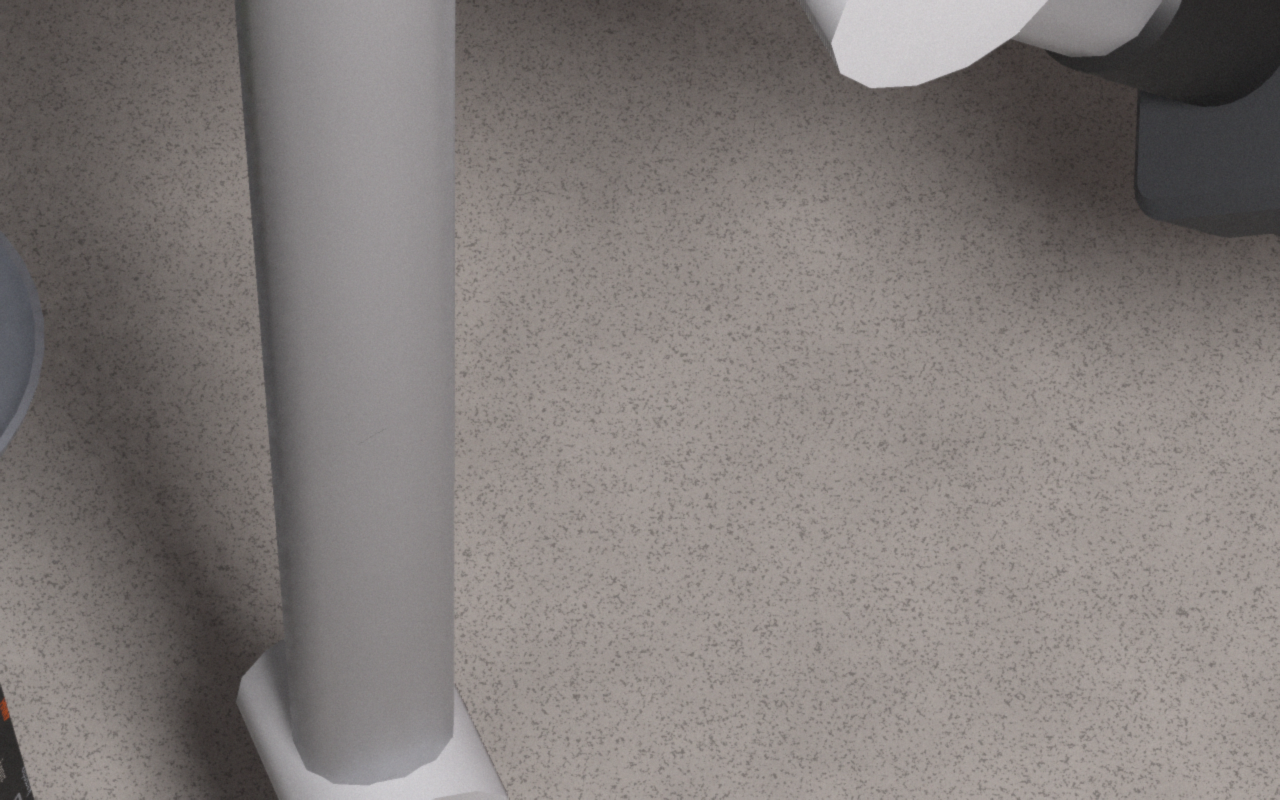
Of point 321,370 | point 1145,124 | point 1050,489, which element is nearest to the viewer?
point 321,370

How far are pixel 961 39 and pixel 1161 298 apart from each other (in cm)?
49.0

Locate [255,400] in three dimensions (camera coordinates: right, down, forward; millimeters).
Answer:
(-126, 0, 1236)

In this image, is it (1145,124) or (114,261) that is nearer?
(1145,124)

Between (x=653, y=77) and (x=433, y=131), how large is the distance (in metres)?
0.585

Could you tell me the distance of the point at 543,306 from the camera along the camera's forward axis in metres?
1.257

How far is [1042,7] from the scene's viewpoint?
80.1 cm

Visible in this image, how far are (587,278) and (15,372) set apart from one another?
0.192 m

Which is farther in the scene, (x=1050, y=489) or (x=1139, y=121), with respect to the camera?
(x=1050, y=489)

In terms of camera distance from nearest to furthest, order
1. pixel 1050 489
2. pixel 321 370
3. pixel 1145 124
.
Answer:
pixel 321 370 < pixel 1145 124 < pixel 1050 489

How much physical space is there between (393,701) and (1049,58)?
48.9cm

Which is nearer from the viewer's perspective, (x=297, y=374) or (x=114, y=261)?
(x=297, y=374)

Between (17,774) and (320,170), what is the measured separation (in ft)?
1.417

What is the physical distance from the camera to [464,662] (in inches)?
46.74

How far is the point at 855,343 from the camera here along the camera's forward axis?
125.1cm

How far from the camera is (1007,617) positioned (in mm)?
1198

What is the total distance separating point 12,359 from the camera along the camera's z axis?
1.222 meters

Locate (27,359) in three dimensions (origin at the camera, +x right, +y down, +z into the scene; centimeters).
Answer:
(-19.7, -1.3, 121.2)

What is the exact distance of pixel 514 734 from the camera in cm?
117.4

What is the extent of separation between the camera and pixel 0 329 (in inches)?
48.42

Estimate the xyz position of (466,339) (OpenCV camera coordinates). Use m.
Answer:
(-0.057, -0.020, 1.250)

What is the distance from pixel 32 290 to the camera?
3.984ft

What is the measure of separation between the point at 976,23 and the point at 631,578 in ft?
1.469
